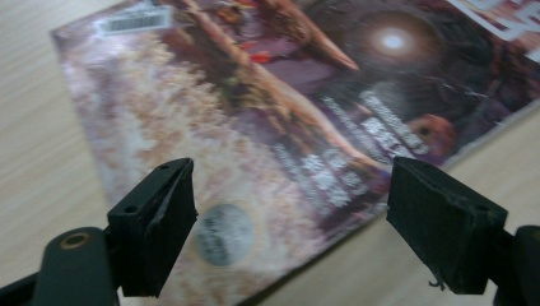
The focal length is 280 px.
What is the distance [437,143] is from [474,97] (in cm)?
3.2

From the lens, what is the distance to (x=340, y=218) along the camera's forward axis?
0.377 ft

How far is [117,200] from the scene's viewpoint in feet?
0.405

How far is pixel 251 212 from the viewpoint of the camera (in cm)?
11.8

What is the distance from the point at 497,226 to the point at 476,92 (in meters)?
0.099

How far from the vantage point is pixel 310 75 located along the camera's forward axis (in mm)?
147

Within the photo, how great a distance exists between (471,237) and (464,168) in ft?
0.233

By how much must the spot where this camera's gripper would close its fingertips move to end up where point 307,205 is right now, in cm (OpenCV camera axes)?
(0.6, 1.6, 0.6)

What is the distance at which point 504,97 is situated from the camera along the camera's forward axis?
0.130 m

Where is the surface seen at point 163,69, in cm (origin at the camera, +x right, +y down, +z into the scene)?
(-5.9, -4.7, 15.6)

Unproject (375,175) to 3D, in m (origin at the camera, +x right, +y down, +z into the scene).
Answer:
(0.047, 0.010, 0.122)

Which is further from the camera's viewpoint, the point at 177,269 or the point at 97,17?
the point at 97,17

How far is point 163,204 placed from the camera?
7.4 centimetres

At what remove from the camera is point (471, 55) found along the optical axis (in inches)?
5.59

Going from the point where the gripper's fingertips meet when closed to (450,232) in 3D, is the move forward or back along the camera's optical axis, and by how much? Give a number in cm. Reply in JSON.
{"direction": "back", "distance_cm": 4.6}

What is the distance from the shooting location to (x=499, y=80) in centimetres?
13.4

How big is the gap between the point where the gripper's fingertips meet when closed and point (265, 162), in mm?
20

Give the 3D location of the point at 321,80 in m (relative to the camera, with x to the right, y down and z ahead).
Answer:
(0.028, -0.038, 0.145)

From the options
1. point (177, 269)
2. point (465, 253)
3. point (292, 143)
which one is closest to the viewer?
point (465, 253)

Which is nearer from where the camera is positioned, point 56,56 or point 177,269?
point 177,269

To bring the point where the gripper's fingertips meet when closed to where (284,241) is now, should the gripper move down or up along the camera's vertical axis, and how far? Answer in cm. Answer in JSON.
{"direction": "down", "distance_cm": 3.0}

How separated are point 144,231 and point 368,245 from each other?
8.5cm

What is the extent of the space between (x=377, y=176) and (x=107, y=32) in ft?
0.586

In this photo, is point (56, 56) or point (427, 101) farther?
point (56, 56)

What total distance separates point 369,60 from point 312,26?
0.040 meters

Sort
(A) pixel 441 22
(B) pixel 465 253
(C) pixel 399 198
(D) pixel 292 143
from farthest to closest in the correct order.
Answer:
(A) pixel 441 22 → (D) pixel 292 143 → (C) pixel 399 198 → (B) pixel 465 253

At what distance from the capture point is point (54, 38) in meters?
0.170
